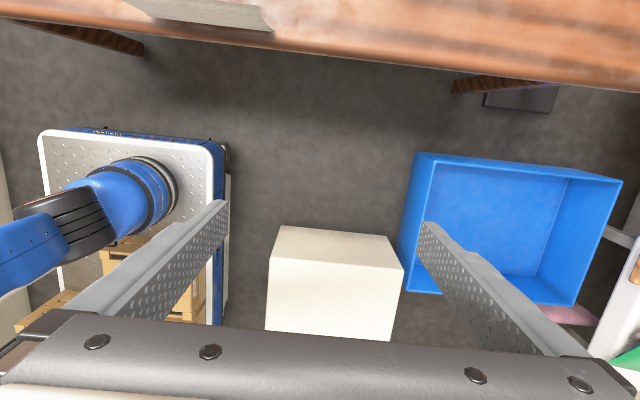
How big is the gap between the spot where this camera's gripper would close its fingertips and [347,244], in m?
0.992

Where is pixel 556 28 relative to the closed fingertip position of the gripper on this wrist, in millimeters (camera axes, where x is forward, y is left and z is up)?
(237, -341, 268)

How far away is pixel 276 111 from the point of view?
1171 millimetres

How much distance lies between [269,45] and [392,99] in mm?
796

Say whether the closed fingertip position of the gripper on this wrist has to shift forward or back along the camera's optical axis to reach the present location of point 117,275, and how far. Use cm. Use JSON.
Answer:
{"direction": "back", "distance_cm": 10.0}

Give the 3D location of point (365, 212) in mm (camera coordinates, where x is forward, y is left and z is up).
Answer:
(1289, -192, -53)

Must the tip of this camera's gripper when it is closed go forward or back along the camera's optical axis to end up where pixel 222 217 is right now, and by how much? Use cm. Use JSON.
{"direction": "back", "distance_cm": 1.9}

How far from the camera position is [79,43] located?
1103 millimetres

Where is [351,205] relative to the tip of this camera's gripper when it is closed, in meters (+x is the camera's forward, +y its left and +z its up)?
(1.072, -0.129, -0.004)

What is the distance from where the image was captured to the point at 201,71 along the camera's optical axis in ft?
3.707

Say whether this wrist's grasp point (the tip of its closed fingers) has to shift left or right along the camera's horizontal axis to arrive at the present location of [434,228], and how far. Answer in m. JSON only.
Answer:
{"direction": "right", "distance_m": 0.069}

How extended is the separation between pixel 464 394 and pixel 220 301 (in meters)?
1.296

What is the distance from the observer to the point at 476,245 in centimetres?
131.9

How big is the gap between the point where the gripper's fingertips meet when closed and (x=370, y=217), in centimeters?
110.9

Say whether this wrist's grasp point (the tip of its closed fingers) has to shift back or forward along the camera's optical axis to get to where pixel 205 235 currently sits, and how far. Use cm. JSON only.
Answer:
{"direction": "back", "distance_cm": 4.7}

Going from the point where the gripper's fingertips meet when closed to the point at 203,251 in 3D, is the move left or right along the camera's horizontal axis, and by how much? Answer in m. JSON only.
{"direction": "left", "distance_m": 0.064}

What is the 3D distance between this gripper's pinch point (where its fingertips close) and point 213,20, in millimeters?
335

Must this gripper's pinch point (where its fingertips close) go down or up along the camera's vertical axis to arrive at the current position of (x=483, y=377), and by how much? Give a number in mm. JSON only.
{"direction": "down", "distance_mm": 21}

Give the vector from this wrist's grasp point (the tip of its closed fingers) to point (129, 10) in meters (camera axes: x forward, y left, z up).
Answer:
(0.231, 0.276, 0.290)

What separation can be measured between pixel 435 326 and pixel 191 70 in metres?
1.521
